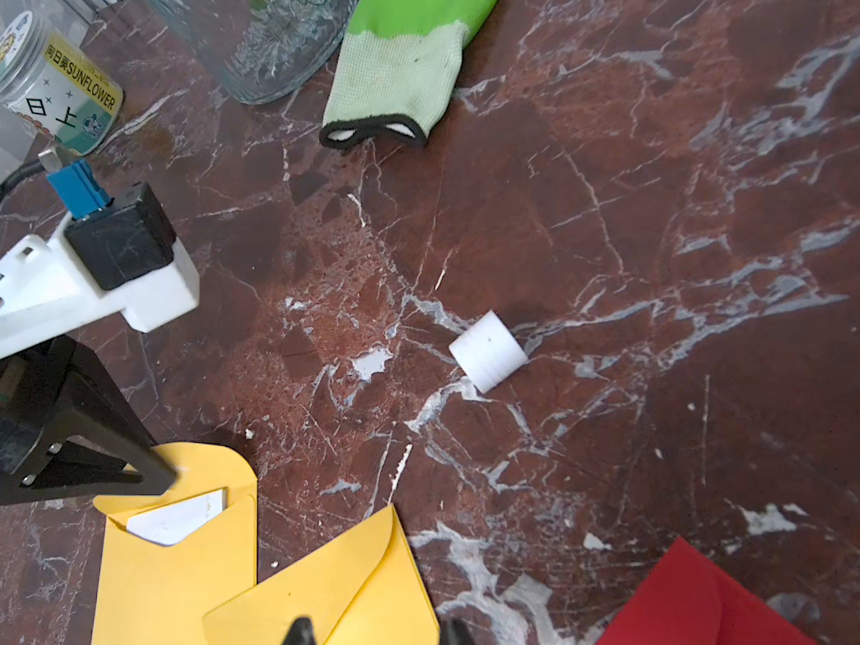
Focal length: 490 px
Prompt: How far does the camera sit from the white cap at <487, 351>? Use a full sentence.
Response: The white cap at <487, 351> has a depth from the camera of 7.3 in.

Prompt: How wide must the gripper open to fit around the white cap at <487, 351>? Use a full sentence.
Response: A grasp on the white cap at <487, 351> requires a jaw opening of about 0.9 in.

